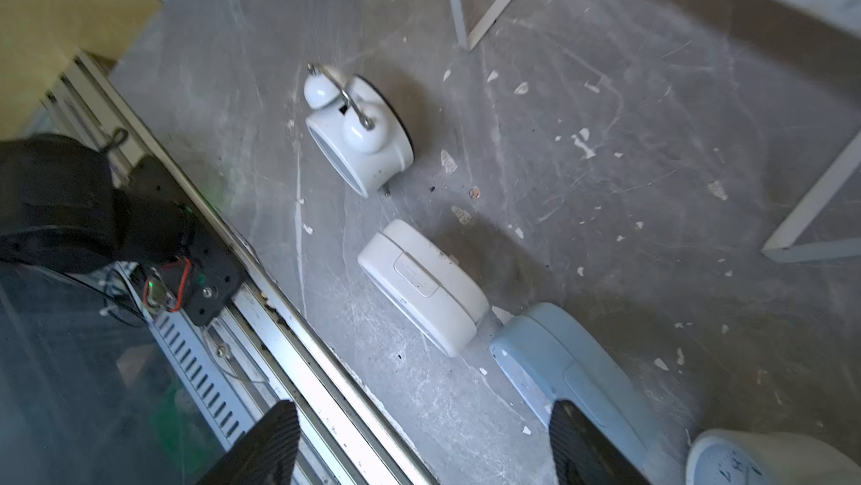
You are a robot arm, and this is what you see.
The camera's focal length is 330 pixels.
Question: Would you disagree or agree with calling it a mistake to say the light blue clock seen at (571, 362) is right of the gripper from the camera's view?
1: agree 2: disagree
Answer: 2

Question: With x increasing rightward in the image, would sorting the list [the white rounded-square clock seen at (421, 285), the round white-faced clock seen at (768, 472)] by ascending x leave it unchanged?
1: no 2: yes
Answer: 2

Question: Which direction, right or left, is a sideways-moving arm going if it passes over the light blue clock seen at (571, 362) before the round white-faced clock seen at (768, 472)?
1: right 2: left
Answer: 1

Question: Sliding a ruler held flat across the picture from its top edge downward, which of the round white-faced clock seen at (768, 472) or the light blue clock seen at (571, 362) does the ruler reach first?
1: the light blue clock 2: the round white-faced clock
Answer: 1

